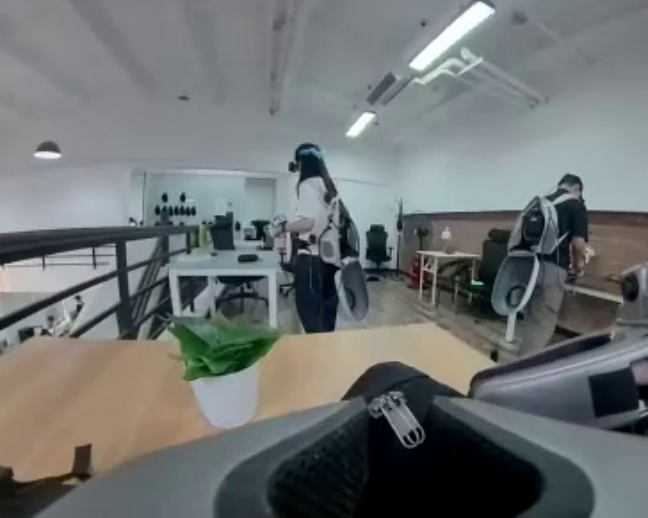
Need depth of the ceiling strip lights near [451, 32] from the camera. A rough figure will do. 178 centimetres
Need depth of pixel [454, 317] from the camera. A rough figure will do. 303 centimetres
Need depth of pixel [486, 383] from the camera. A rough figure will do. 11 centimetres
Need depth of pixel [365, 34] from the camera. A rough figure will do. 277 centimetres
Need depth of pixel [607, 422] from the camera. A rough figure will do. 6 centimetres
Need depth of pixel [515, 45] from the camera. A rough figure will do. 201 centimetres
